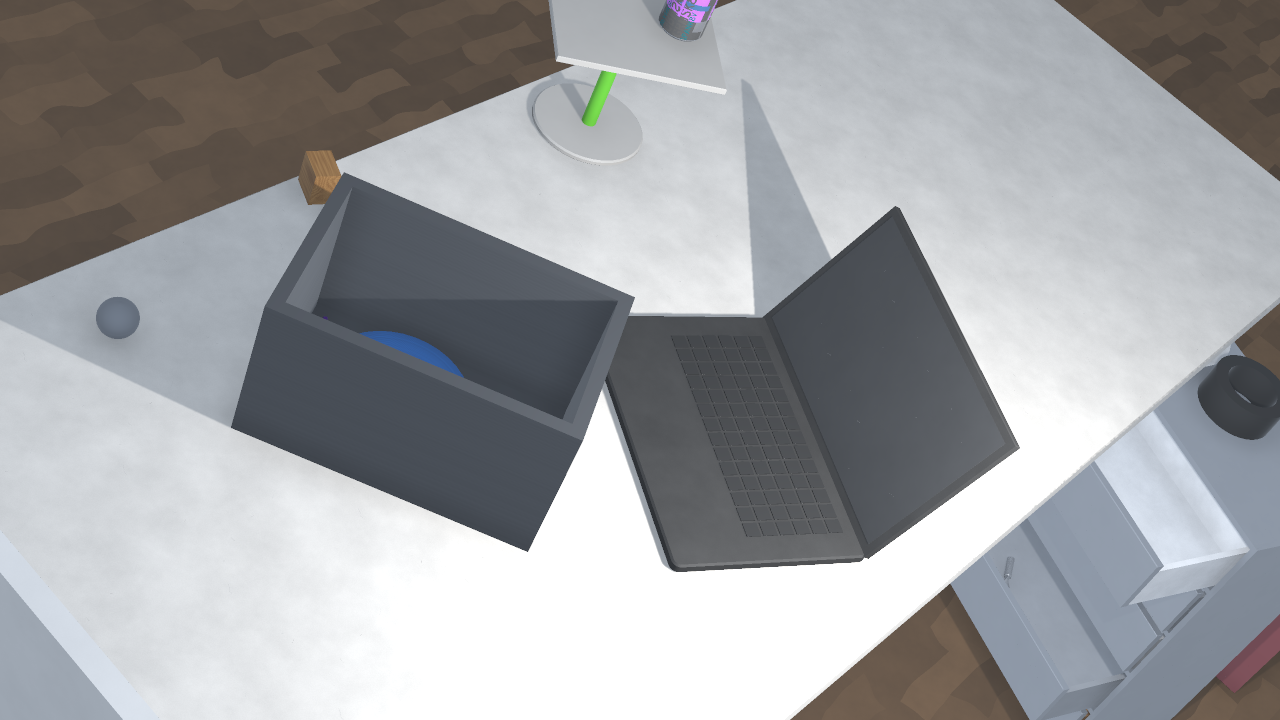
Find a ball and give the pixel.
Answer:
(117, 317)

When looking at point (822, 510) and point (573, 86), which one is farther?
point (573, 86)

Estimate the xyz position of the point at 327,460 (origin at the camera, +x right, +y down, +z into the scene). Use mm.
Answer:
(-291, 93, 1701)

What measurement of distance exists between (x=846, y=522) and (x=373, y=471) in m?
0.493

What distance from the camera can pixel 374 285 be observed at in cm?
179.8

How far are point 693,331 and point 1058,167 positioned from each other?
0.723 m

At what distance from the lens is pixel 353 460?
169.2 centimetres

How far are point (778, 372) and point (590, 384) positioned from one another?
1.256ft

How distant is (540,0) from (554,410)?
1.879 metres

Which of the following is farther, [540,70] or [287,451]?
[540,70]

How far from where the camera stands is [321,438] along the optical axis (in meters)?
1.682

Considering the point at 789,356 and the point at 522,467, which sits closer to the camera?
the point at 522,467

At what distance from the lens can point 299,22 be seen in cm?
327.9

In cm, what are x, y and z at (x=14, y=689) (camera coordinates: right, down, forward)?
(-45.6, 24.0, 133.3)

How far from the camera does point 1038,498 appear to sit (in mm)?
2006

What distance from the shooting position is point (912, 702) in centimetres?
271.7

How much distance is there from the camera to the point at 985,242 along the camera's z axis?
228.3 centimetres

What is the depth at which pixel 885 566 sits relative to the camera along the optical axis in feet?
6.112
